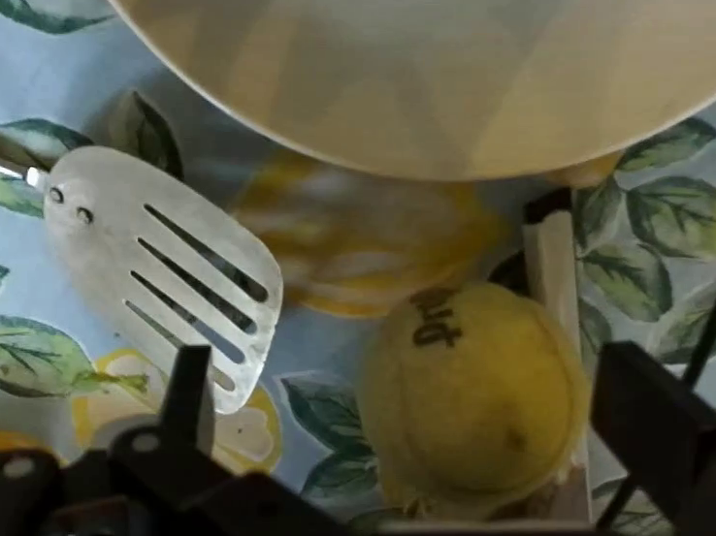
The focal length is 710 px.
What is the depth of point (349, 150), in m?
0.198
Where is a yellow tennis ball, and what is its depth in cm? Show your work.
Pixel: (474, 385)
Opposite edges: (364, 432), (580, 365)
Apparent size = sqrt((580 - 364)^2 + (432 - 365)^2) = 226 px
True size: about 6.7 cm
Distance from the camera = focal length * true size / apparent size = 710 * 6.7 / 226 = 21.0 cm
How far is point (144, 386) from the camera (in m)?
0.266
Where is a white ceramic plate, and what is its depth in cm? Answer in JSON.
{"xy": [448, 53], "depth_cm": 20.2}
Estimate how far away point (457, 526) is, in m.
0.098
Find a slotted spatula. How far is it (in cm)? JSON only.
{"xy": [177, 276], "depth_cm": 22.5}
